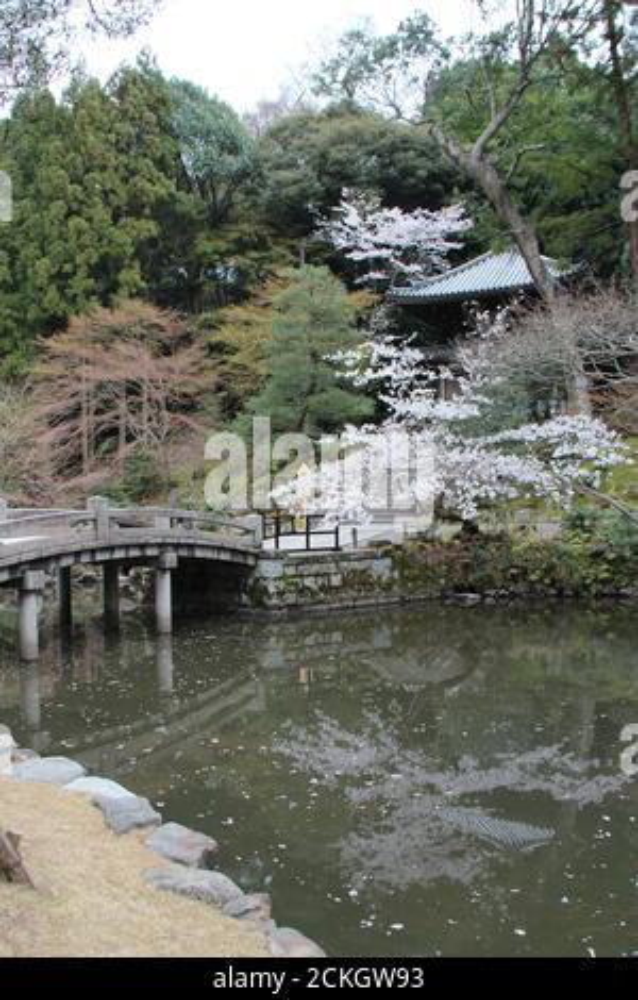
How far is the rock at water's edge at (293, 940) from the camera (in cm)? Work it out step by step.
Edge pixels: (269, 947), (324, 951)
Actual size ≈ 30.1 cm
Apparent size = √((324 - 269)² + (951 - 947)²) = 55 px
Focal length ≈ 1000 px
Depth = focal length × actual size / apparent size = 1000 × 30.1 / 55 = 547.3 cm
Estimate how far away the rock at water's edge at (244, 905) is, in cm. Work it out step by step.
Edge pixels: (223, 908), (270, 908)
Actual size ≈ 27.8 cm
Apparent size = 270 - 223 = 47 px
Depth = focal length × actual size / apparent size = 1000 × 27.8 / 47 = 591.5 cm
